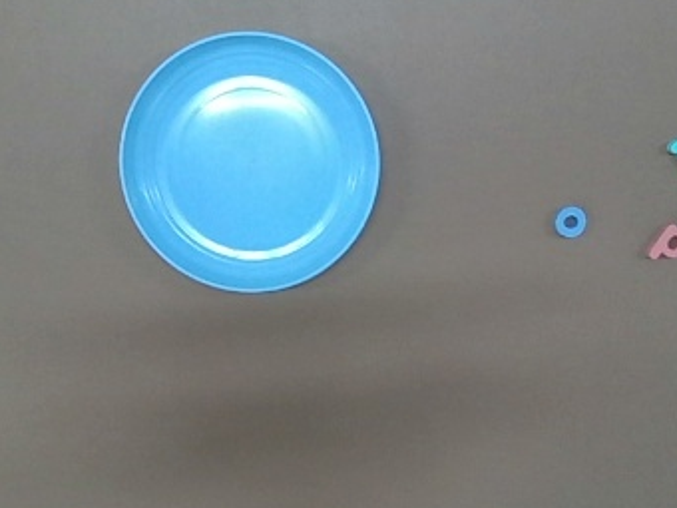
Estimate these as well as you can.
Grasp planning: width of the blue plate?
0.198 m
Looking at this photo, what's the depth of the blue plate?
0.604 m
